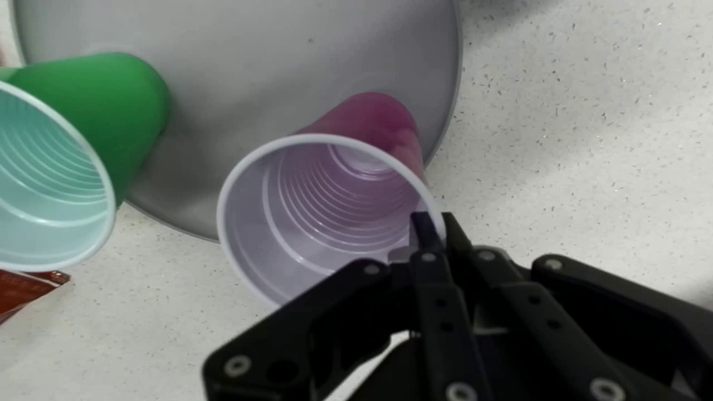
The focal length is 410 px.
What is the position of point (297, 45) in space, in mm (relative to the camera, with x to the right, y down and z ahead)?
(-40, -94, 255)

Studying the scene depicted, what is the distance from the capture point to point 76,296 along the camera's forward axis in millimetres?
358

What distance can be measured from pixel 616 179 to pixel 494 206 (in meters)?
0.095

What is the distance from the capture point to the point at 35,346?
0.389 meters

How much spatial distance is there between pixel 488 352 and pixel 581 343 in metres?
0.019

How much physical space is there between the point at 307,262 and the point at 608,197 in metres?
0.259

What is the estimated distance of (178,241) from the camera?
0.333 meters

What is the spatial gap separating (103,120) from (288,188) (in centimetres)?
8.6

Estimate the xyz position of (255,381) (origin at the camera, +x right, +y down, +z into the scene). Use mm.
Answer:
(-21, 37, 80)

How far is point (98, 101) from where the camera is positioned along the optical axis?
0.606 ft

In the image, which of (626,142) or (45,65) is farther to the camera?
(626,142)

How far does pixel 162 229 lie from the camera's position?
327 mm

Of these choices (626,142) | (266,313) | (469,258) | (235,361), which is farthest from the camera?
(266,313)

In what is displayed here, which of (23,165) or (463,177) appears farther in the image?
(463,177)

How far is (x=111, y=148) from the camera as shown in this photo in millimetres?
176

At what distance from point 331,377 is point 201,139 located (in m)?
0.225

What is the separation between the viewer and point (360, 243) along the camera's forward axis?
22.1 cm

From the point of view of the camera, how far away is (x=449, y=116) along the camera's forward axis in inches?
10.54

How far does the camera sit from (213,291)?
0.362m

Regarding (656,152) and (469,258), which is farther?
(656,152)

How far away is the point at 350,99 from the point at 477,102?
91 millimetres

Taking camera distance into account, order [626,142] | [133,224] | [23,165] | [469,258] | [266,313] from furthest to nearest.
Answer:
[266,313]
[133,224]
[626,142]
[23,165]
[469,258]

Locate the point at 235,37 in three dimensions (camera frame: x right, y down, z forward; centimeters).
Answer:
(-7.7, -9.8, 25.2)
